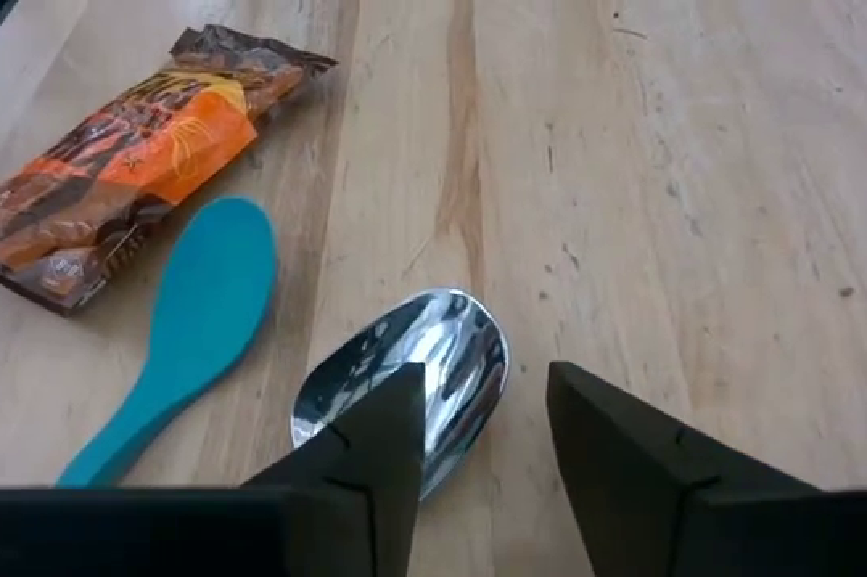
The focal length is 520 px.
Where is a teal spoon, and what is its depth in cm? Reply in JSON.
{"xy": [201, 328], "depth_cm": 14.1}
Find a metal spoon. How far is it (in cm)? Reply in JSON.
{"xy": [457, 362], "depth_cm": 11.2}
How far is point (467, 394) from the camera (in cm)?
11.0
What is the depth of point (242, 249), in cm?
14.2
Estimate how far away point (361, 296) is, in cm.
14.7
